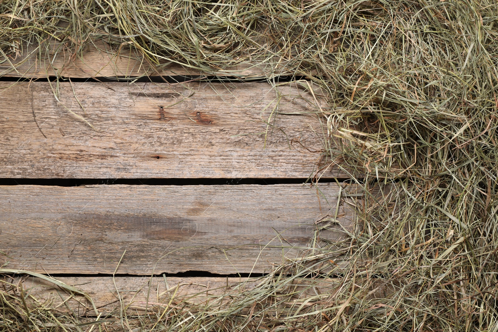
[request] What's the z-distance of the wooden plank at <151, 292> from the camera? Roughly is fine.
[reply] Around 49 cm
